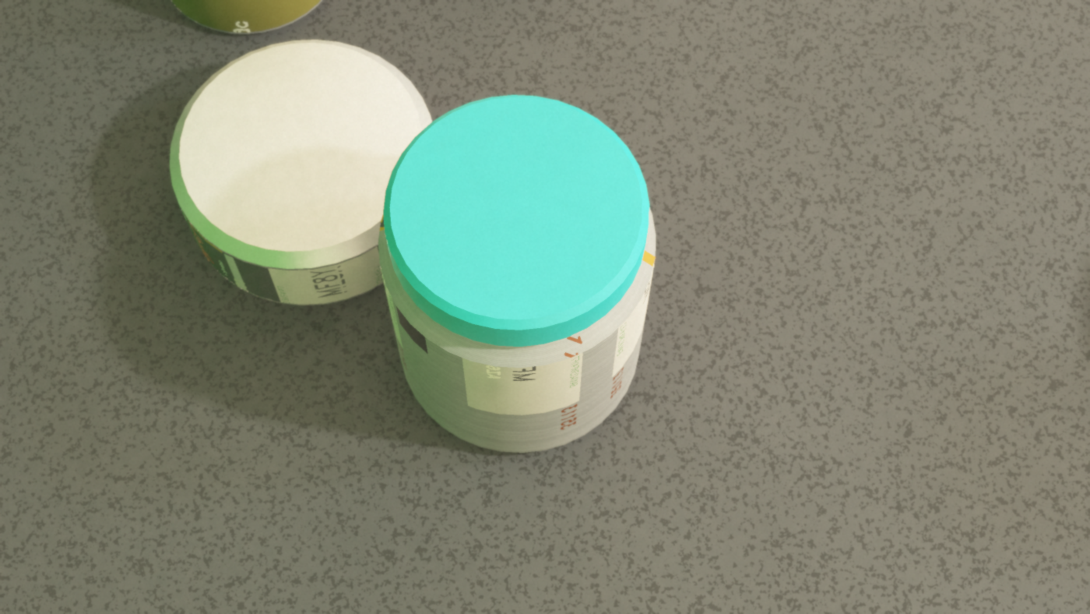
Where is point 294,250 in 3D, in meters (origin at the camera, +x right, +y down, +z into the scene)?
(-0.077, -0.017, 0.443)

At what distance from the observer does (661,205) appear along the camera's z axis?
0.490 m

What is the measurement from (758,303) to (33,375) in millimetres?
236

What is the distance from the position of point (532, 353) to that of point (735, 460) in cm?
10.1

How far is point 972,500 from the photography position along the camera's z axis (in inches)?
17.62

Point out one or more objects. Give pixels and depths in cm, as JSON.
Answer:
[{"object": "can", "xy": [294, 167], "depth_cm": 45.5}]

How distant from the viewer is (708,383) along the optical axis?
1.520 feet

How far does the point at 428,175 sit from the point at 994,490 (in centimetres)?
20.5

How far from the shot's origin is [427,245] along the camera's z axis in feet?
1.235

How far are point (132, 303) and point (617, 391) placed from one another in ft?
0.536

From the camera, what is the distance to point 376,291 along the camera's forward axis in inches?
18.76

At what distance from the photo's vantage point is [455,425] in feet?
1.445

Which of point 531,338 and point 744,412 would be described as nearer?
point 531,338

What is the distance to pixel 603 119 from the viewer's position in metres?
0.504

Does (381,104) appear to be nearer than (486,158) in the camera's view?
No

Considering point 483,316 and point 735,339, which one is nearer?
point 483,316

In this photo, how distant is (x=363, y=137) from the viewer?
0.460 meters

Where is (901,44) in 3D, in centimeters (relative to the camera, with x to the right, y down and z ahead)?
(12.8, -9.4, 51.8)
